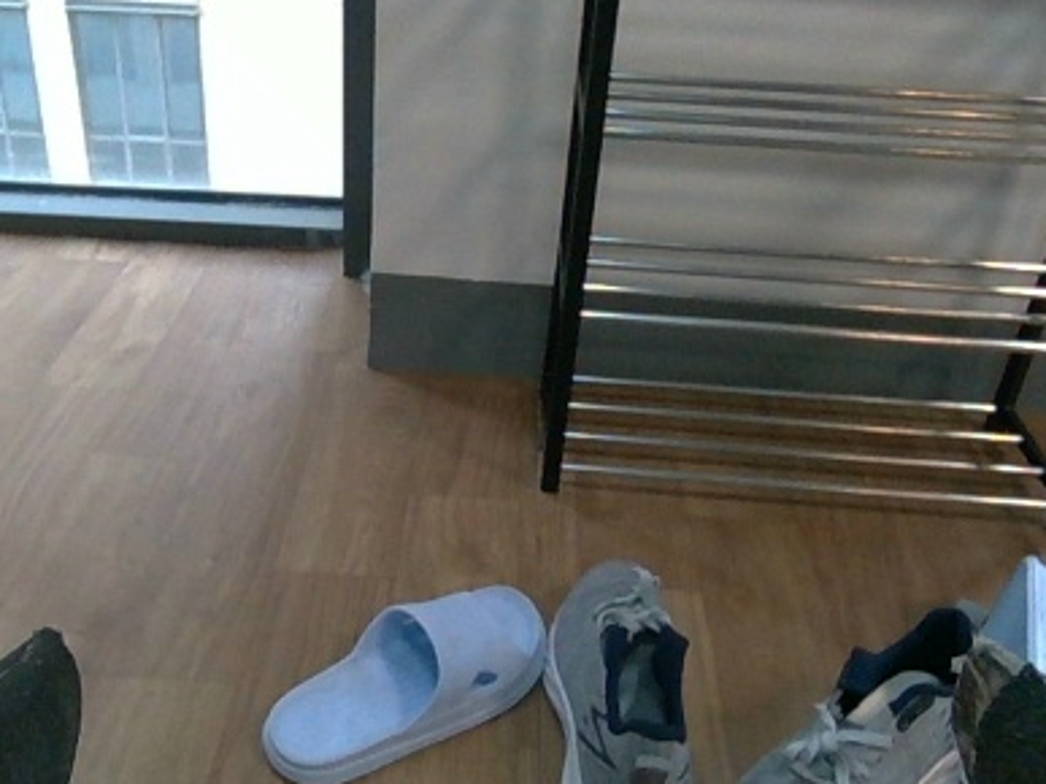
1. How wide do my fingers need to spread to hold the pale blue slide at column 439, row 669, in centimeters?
9.2 cm
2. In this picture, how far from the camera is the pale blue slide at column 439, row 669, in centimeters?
72.0 cm
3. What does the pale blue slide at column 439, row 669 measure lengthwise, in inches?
8.4 in
